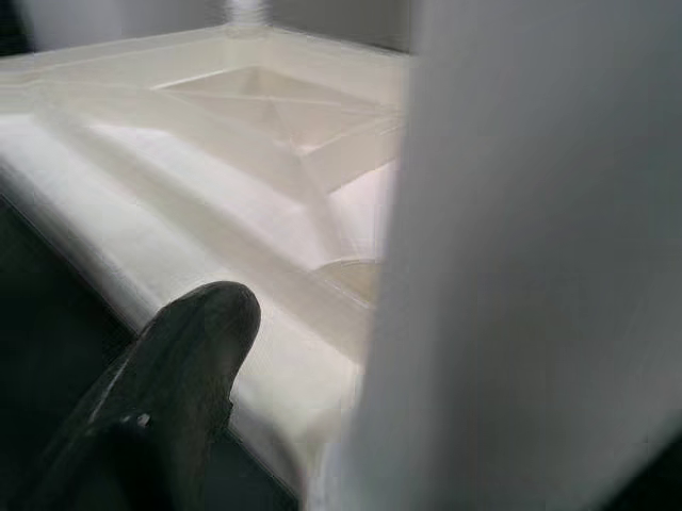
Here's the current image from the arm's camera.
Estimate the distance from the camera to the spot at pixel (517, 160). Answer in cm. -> about 5.8 cm
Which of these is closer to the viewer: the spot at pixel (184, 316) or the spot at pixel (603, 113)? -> the spot at pixel (603, 113)
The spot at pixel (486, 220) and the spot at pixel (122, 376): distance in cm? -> about 5.8 cm
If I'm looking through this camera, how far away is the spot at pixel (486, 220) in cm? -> about 6.2 cm
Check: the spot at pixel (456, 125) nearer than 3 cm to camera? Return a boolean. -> false
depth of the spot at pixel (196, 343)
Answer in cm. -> about 7.0 cm
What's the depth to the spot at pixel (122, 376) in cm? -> about 6.3 cm
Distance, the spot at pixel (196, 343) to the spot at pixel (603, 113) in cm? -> about 6.6 cm
